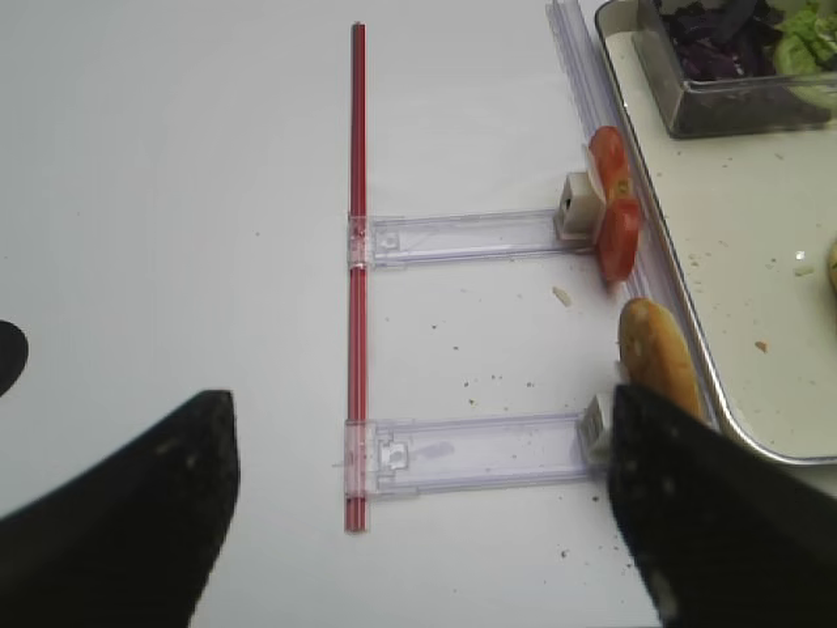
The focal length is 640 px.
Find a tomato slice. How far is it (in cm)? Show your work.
Location: (617, 242)
Edge pixels: (612, 281), (622, 199)
Span in pixels = sqrt((622 - 612)**2 + (281 - 199)**2) = 83 px
Real span ~ 4.6 cm
Distance from the camera = focal length * real span / span in pixels = 640 * 4.6 / 83 = 35.5 cm
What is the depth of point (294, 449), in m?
0.34
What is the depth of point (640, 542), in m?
0.10
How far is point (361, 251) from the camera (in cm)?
40.5
